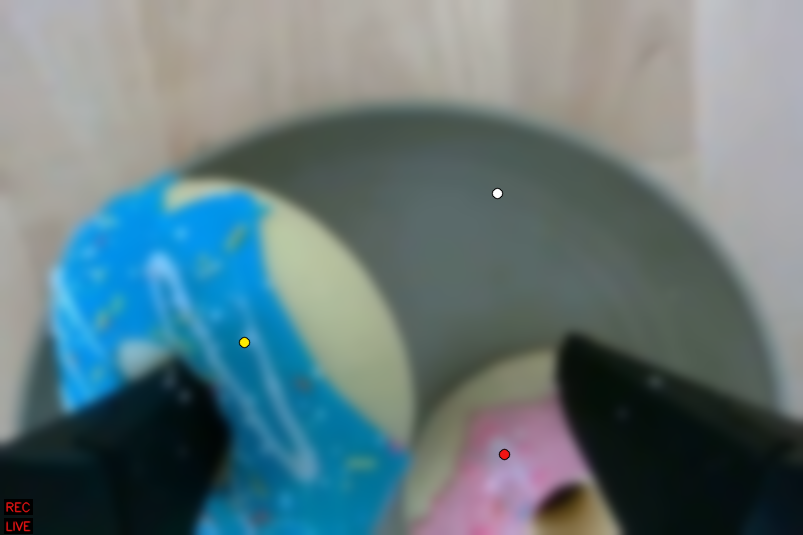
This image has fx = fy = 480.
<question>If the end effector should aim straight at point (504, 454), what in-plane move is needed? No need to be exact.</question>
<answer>right by 3 cm; down by 3 cm</answer>
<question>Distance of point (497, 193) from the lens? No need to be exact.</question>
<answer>approx. 13 cm</answer>
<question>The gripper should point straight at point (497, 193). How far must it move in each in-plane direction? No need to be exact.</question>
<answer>right by 3 cm; up by 3 cm</answer>
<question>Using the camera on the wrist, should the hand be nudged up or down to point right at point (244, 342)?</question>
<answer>up</answer>
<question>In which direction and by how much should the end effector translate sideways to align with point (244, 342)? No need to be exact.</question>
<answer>left by 3 cm</answer>
